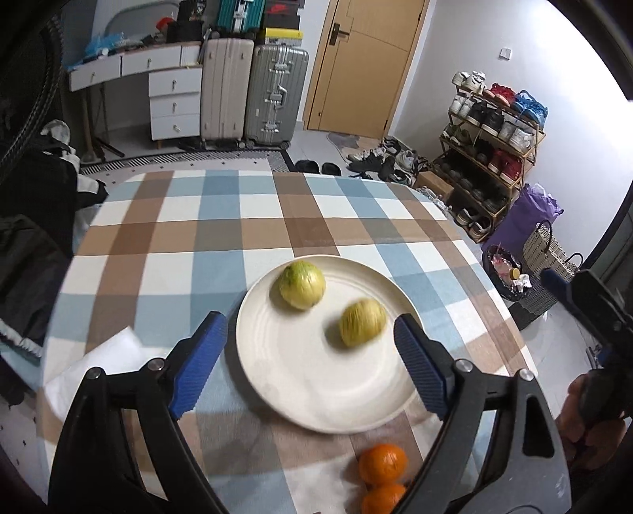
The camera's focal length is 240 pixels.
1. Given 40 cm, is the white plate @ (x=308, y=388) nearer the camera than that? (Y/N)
Y
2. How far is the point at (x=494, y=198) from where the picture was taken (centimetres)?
136.0
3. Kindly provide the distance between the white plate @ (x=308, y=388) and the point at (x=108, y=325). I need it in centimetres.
25.3
